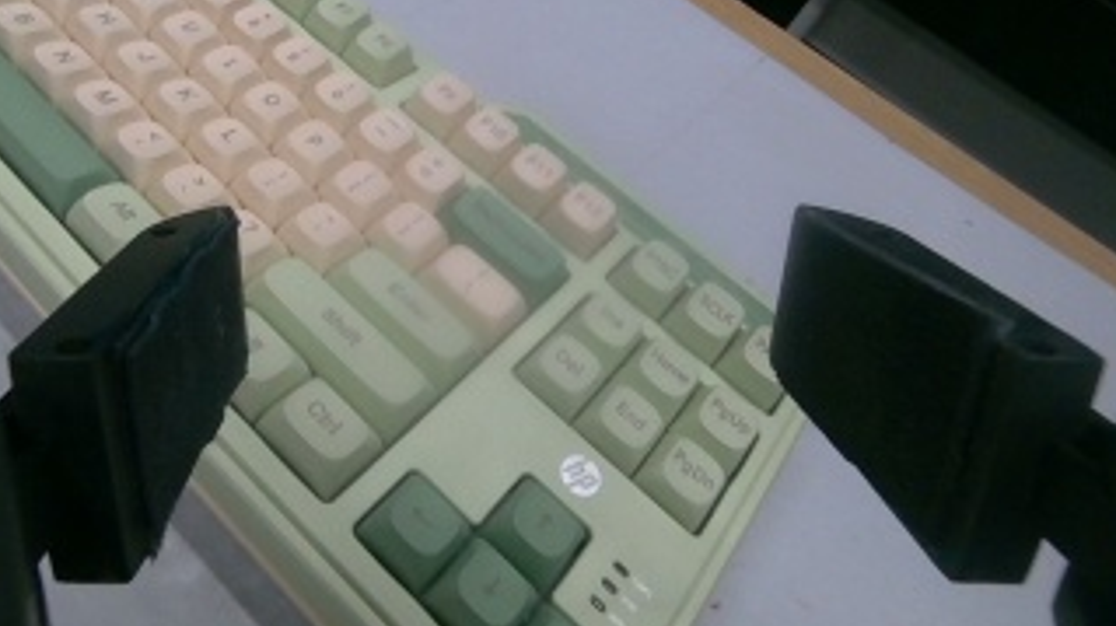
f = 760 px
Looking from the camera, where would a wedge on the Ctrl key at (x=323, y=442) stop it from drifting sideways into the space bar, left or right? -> left
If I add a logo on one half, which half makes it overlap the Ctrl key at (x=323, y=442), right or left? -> left
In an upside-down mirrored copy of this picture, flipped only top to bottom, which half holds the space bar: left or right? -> left
